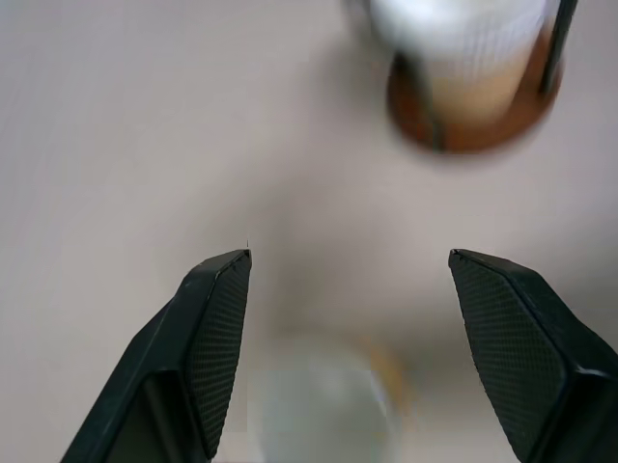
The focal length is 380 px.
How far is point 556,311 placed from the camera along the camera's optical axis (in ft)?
0.22

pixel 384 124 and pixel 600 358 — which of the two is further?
pixel 384 124

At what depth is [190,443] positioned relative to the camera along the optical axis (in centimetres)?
6.6

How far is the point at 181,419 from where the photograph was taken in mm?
62

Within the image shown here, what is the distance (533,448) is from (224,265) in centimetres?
6.8

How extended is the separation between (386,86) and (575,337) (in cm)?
23.9

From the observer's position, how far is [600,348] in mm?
60

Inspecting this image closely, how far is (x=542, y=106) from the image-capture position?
22.1cm

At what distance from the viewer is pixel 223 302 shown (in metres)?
0.08

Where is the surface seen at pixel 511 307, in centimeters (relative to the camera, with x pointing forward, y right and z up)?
(7.2, 3.9, -1.4)

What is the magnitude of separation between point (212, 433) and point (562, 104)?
0.25 metres

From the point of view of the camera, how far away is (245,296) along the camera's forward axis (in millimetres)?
99

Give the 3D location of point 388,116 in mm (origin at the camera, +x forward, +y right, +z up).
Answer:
(267, 56, 82)

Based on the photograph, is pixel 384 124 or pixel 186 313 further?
pixel 384 124

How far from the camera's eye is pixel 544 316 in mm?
65

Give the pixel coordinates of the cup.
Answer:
[323, 405]

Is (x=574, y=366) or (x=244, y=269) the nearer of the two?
(x=574, y=366)

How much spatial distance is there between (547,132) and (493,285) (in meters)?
0.19
